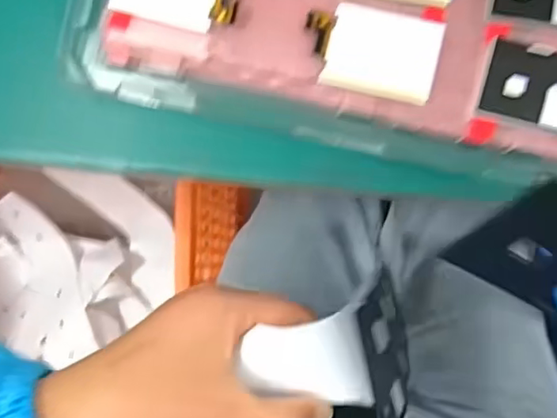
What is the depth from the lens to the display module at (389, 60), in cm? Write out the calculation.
Opposite edges: (329, 41), (436, 66)
Physical size across the view ~ 4.8 cm
Size in pixels = sqrt((436 - 329)**2 + (66 - 41)**2) = 110 px
Focal length ~ 590 px
Depth = focal length * physical size / size in pixels = 590 * 4.8 / 110 = 25.7 cm
